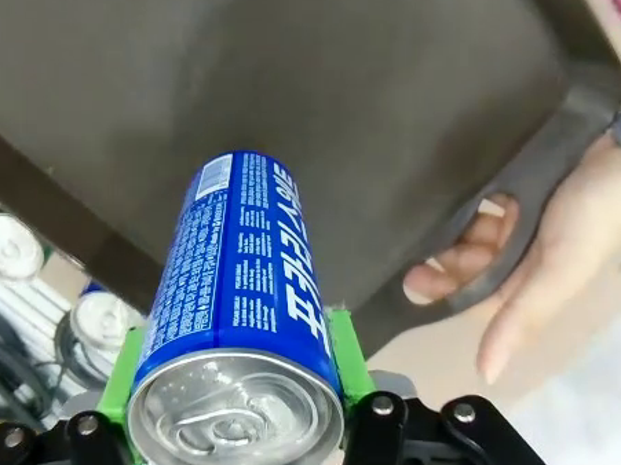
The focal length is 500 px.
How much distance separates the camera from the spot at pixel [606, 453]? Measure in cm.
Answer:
110.0
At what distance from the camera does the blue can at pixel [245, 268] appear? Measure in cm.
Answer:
12.7
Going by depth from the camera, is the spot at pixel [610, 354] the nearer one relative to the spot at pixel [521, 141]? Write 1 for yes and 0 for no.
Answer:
0
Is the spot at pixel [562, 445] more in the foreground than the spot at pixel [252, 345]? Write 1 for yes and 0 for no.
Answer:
0
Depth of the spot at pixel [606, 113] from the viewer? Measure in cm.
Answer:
26.7
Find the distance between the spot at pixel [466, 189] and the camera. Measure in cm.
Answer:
31.0
